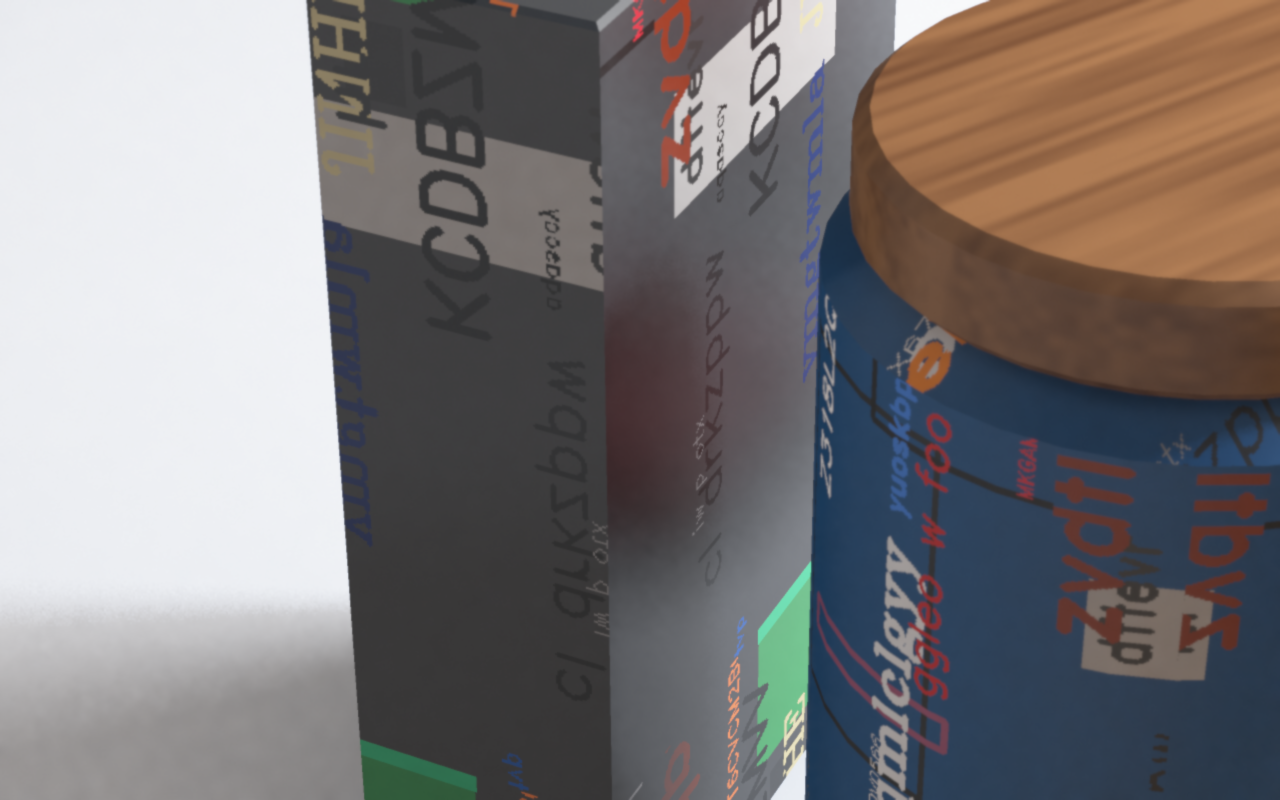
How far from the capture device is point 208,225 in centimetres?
64.5

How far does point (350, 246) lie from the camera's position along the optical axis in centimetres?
40.0

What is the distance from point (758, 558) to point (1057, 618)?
0.11 metres

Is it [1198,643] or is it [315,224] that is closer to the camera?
[1198,643]

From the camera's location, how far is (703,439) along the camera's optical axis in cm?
42.7

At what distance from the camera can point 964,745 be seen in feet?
1.22

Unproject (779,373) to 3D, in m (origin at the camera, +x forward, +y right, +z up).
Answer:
(0.448, 0.020, 0.004)

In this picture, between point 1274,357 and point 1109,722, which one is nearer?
point 1274,357

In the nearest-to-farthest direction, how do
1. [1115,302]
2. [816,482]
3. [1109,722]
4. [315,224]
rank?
1. [1115,302]
2. [1109,722]
3. [816,482]
4. [315,224]

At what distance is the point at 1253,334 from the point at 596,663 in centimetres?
11.8

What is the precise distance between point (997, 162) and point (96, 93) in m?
0.38

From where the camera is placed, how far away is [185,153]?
0.67m

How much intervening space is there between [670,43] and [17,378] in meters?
0.25

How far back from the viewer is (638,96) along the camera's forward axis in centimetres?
38.0

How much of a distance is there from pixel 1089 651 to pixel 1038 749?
0.054ft

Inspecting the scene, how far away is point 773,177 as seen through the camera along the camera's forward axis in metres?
0.43

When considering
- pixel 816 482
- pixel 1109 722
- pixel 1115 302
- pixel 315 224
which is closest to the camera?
pixel 1115 302

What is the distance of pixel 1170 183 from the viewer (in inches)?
13.75

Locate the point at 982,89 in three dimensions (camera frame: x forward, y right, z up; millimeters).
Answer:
(368, 40, 36)

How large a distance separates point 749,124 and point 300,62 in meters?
0.31

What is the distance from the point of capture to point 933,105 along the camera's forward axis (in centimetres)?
36.5

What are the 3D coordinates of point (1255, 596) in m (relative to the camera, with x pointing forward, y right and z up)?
(0.348, 0.068, -0.022)
